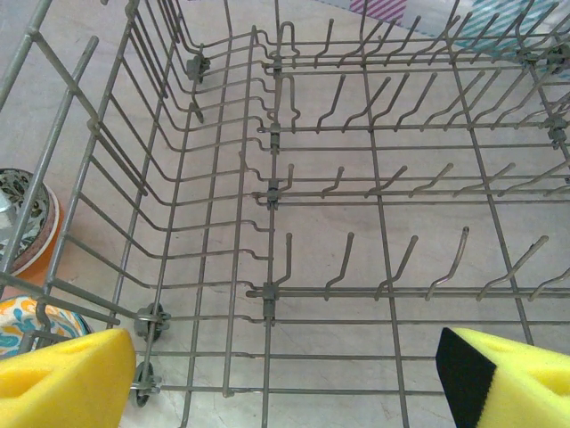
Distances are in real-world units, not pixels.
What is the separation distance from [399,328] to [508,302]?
0.359 feet

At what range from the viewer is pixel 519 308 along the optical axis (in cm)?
32.7

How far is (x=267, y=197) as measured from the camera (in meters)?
0.382

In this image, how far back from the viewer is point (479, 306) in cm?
33.1

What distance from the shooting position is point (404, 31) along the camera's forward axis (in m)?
0.519

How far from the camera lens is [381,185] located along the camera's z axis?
39.8 centimetres

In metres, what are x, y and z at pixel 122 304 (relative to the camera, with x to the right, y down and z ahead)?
(-0.159, 0.090, 0.350)

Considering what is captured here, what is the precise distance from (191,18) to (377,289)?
1.654ft

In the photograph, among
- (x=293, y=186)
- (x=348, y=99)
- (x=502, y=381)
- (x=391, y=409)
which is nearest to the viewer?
(x=502, y=381)

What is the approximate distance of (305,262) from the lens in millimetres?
360

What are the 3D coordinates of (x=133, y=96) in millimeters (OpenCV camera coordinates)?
(-205, -164, 483)

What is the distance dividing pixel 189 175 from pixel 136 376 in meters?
0.222

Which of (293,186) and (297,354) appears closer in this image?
(297,354)

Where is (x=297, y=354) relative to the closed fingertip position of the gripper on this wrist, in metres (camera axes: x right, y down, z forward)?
(0.014, 0.093, 0.227)

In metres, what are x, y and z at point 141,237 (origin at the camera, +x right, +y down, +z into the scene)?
(-0.153, 0.024, 0.382)

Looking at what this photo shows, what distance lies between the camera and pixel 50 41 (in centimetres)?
55.0

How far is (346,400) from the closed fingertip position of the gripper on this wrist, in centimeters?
24.8

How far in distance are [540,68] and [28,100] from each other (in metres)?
0.695

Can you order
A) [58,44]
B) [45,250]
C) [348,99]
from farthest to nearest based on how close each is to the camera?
[58,44]
[348,99]
[45,250]

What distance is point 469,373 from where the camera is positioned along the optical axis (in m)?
0.079

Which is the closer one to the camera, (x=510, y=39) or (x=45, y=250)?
(x=45, y=250)

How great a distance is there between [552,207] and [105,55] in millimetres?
625

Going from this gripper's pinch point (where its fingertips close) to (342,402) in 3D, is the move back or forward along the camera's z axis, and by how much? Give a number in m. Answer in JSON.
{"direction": "forward", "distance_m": 0.207}

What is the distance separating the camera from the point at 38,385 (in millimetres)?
64

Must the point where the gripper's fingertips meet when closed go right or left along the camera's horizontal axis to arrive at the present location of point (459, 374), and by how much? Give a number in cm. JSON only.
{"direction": "right", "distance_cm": 4.2}

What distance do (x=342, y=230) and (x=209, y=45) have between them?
343 millimetres

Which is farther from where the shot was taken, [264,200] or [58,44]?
[58,44]
